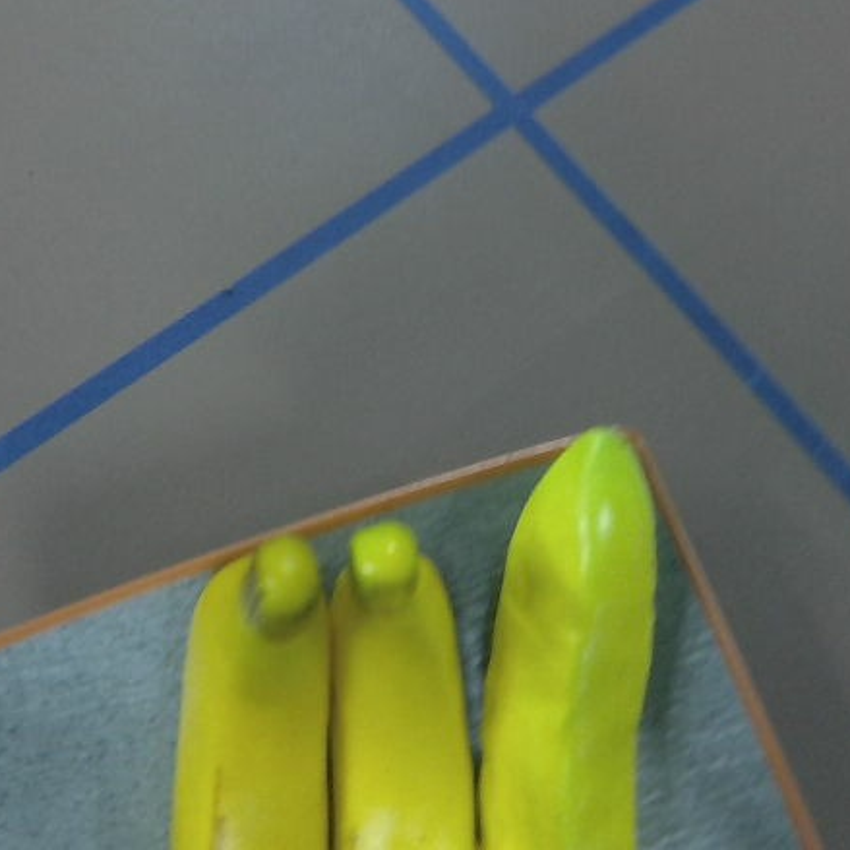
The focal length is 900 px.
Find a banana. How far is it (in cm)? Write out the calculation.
Position in the image: (576, 616)
Endpoints: (495, 634), (651, 647)
Size in the image = sqrt((651 - 495)^2 + (647 - 634)^2) = 157 px
Actual size: about 3.9 cm
Depth = focal length * actual size / size in the image = 900 * 3.9 / 157 = 22.4 cm
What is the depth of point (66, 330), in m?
0.313
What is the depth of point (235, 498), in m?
0.302
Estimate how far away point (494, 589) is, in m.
0.249
